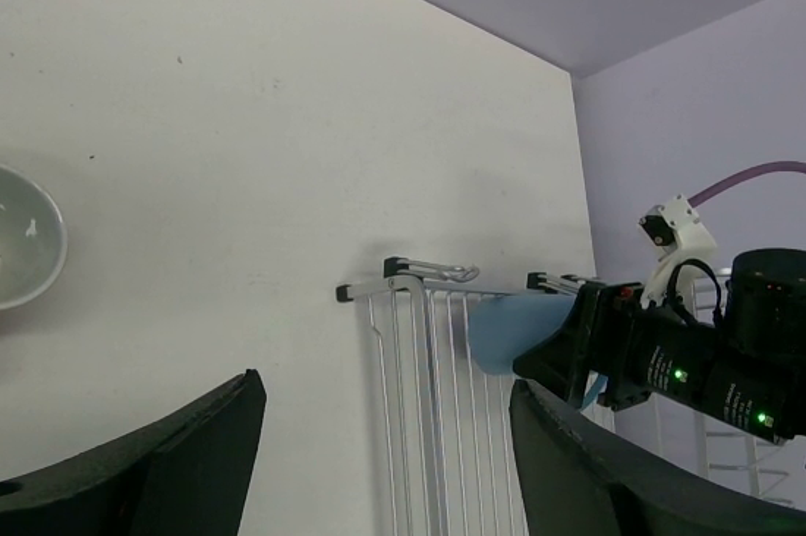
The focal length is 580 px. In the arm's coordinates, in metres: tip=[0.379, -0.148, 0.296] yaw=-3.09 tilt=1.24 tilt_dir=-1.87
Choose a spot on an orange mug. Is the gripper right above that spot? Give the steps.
Orange mug: at (5, 236)
Where the gripper would land: (71, 415)
Offset right in the image ≈ -0.052 m
Offset up in the image ≈ 0.095 m
Image right, in the arm's axes = (cos(yaw), sin(yaw)) = (cos(-3.09), sin(-3.09)) = (-0.999, -0.052)
Image up, in the arm's axes = (-sin(yaw), cos(yaw)) = (0.052, -0.999)
Move = offset right × image right + offset up × image up = -0.052 × (-0.999, -0.052) + 0.095 × (0.052, -0.999) = (0.057, -0.092) m
Target = tip + move = (0.379, -0.148) + (0.057, -0.092) = (0.436, -0.240) m
Distance to move = √(0.057² + (-0.092)²) = 0.108 m
Lined up (within 0.02 m)? 0.108 ≥ 0.02, so no
